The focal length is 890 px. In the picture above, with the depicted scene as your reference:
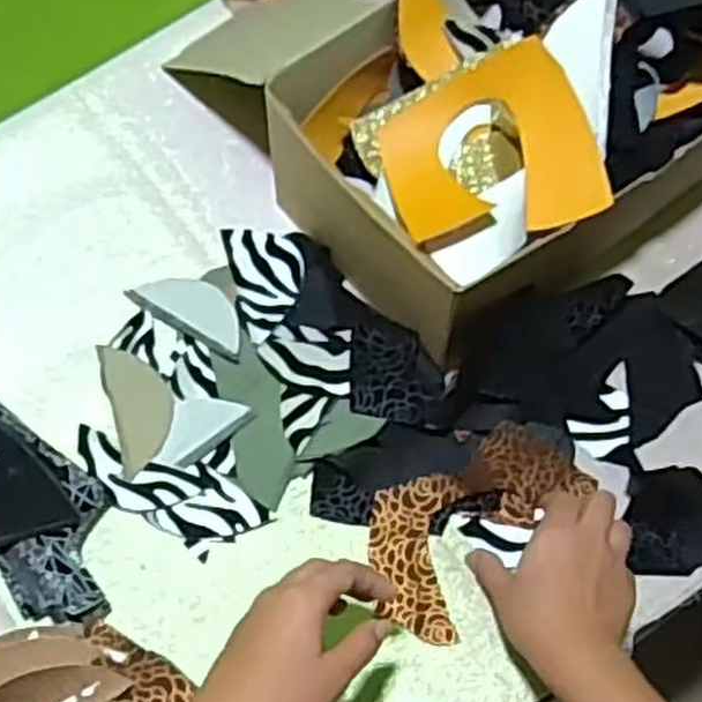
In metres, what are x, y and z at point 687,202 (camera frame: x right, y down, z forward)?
(0.247, -0.103, 0.705)

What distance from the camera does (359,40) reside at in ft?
2.14

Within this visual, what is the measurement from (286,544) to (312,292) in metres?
0.18

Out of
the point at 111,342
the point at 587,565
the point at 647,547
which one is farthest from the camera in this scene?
the point at 111,342

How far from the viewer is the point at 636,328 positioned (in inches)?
25.76

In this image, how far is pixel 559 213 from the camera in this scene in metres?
0.58

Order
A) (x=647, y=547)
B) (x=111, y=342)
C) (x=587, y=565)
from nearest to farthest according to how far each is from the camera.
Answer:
1. (x=587, y=565)
2. (x=647, y=547)
3. (x=111, y=342)

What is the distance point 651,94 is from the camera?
2.051 ft

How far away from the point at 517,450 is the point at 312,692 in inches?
9.69

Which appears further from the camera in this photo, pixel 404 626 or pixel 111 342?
pixel 111 342

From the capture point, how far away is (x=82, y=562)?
0.57 meters

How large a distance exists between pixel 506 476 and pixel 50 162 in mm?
428

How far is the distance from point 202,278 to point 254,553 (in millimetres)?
213

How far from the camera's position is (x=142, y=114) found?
2.453 ft

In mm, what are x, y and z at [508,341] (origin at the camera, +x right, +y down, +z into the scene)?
(104, -3, 609)

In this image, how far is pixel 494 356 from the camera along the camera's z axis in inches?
23.78

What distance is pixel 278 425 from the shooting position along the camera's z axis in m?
0.61

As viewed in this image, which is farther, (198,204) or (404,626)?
(198,204)

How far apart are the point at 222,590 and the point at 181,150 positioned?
13.81 inches

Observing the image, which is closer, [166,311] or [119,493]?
[119,493]

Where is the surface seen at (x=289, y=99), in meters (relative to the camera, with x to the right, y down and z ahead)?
(-0.042, -0.158, 0.631)

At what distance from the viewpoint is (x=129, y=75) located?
0.77 m

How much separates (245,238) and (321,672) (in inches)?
14.23
